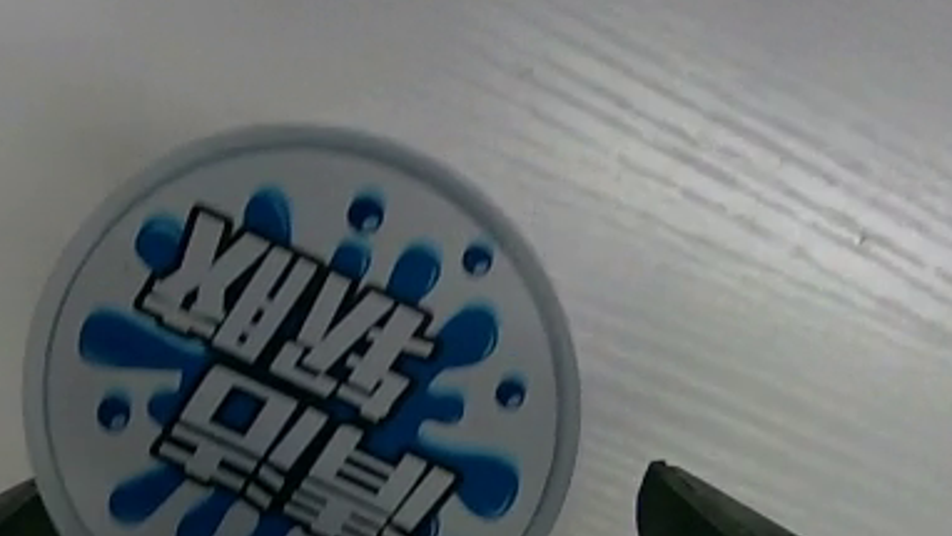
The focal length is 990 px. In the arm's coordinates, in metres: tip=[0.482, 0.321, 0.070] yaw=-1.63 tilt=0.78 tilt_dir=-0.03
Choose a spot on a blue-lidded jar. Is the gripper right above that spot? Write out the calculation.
Blue-lidded jar: pixel (305, 395)
Going straight down, the gripper lands at: (354, 491)
Error right in the picture ~ -0.002 m
Error up in the picture ~ 0.020 m
Picture right, in the arm's axes = (cos(yaw), sin(yaw)) = (cos(-1.63), sin(-1.63)) = (-0.059, -0.998)
Picture up, in the arm's axes = (-sin(yaw), cos(yaw)) = (0.998, -0.059)
Move = error right * picture right + error up * picture up = -0.002 * (-0.059, -0.998) + 0.020 * (0.998, -0.059) = (0.020, 0.001) m
New position = tip + move = (0.482, 0.321) + (0.020, 0.001) = (0.502, 0.322) m
Length of the move = sqrt(0.020**2 + 0.001**2) = 0.02002 m
Lined up (within 0.02 m)? 0.02002 >= 0.02, so no
